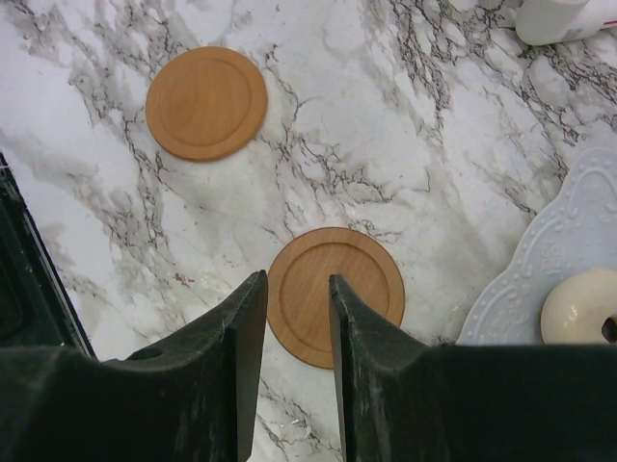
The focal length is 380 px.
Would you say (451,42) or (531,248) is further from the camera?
(451,42)

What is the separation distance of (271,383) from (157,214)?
0.461 ft

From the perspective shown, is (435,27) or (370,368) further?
(435,27)

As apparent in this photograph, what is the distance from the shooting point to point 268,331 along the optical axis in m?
0.247

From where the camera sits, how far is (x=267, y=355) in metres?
0.244

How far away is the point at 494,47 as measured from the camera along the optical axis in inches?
10.69

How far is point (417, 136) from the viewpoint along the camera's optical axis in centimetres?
26.3

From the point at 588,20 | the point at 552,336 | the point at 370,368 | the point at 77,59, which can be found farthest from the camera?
the point at 77,59

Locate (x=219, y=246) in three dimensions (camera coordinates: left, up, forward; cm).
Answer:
(6.3, -0.9, 26.0)

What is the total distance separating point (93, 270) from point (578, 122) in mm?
352

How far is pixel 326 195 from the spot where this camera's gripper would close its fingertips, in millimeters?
121

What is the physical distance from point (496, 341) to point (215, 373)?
0.203 m

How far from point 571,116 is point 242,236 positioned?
9.51 inches

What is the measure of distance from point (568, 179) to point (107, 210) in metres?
0.307

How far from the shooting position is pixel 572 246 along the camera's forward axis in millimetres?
236

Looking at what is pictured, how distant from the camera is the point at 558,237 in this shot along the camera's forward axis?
0.233 m

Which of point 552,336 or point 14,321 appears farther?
point 14,321

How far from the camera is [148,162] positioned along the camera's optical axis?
0.902 feet

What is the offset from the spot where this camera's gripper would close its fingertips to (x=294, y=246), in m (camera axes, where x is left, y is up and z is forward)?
(0.005, 0.011, 0.101)

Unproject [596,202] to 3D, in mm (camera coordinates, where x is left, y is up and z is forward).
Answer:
(-179, 20, 234)

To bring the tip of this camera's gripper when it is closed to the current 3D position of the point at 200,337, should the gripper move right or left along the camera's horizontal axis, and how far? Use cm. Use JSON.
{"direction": "left", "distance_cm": 2.0}

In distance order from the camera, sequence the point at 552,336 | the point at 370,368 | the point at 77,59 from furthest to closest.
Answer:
the point at 77,59 → the point at 552,336 → the point at 370,368

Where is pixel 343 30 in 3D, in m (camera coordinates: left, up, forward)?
(-0.024, 0.154, 0.283)

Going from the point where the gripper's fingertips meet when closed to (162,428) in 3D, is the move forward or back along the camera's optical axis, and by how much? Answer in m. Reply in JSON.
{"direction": "back", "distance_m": 0.093}

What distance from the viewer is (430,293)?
0.244 m

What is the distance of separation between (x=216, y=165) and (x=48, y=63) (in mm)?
167

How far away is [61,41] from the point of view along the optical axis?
29.9 centimetres
